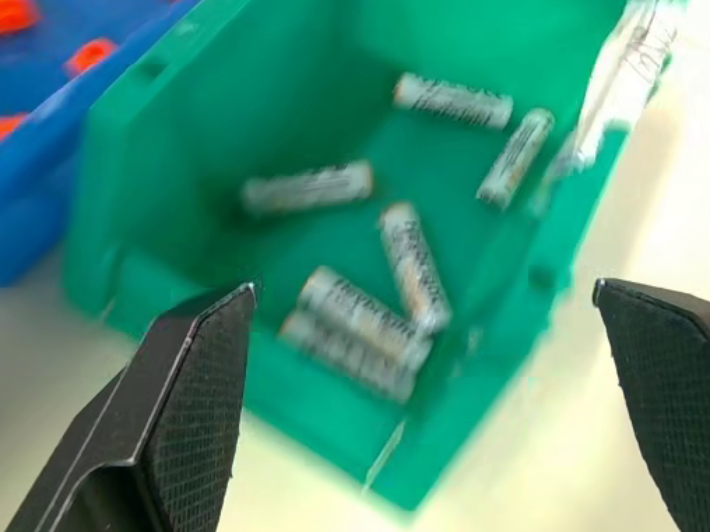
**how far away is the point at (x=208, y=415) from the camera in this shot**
0.075 m

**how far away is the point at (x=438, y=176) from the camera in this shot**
0.237 m

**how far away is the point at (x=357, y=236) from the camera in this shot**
0.220 m

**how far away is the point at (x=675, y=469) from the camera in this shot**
0.077 m

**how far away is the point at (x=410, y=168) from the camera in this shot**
0.237 m

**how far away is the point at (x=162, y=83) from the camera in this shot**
0.140 m

